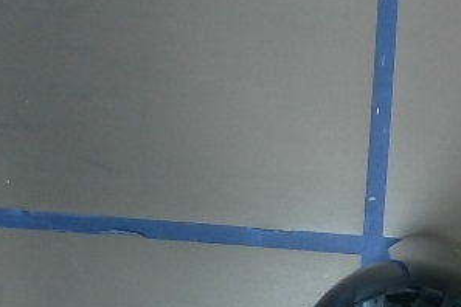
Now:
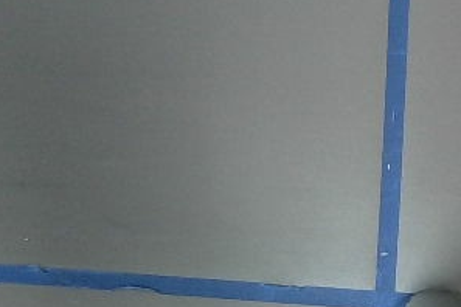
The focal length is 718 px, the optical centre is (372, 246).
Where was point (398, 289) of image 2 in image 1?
[385, 234]
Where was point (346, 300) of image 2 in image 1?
[334, 244]
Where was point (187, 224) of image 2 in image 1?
[173, 167]
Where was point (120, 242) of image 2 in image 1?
[105, 185]
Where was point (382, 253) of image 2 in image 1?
[370, 198]
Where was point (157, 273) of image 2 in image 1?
[143, 217]
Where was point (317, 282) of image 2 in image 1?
[304, 227]
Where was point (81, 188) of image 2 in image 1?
[65, 130]
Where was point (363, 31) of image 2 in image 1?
out of view
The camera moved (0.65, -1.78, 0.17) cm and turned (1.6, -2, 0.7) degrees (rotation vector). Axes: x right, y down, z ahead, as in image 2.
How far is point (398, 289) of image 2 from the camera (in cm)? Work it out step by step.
Same point in image 1: (385, 234)
Lens distortion: small
With the camera's turn undone = (385, 234) rotated by (-1.6, 2, -0.7) degrees = (410, 254)
Parallax in y = 254 − 289 = -35 px
Pixels from centre = 254 − 246 = 8 px
Depth = (focal length × move down − pixels from centre × move ahead) ÷ parallax = (718 × (-1.78) − 8 × 0.17) ÷ (-35) = (-1278.04 − 1.36) ÷ (-35) = -1279.4 ÷ (-35) = 36.6 cm
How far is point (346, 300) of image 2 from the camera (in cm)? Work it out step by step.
Same point in image 1: (334, 244)
Lens distortion: small
With the camera's turn undone = (334, 244) rotated by (-1.6, 2, -0.7) degrees = (359, 264)
Parallax in y = 264 − 300 = -36 px
Pixels from centre = 264 − 246 = 18 px
Depth = (focal length × move down − pixels from centre × move ahead) ÷ parallax = (718 × (-1.78) − 18 × 0.17) ÷ (-36) = (-1278.04 − 3.06) ÷ (-36) = -1281.1 ÷ (-36) = 35.6 cm
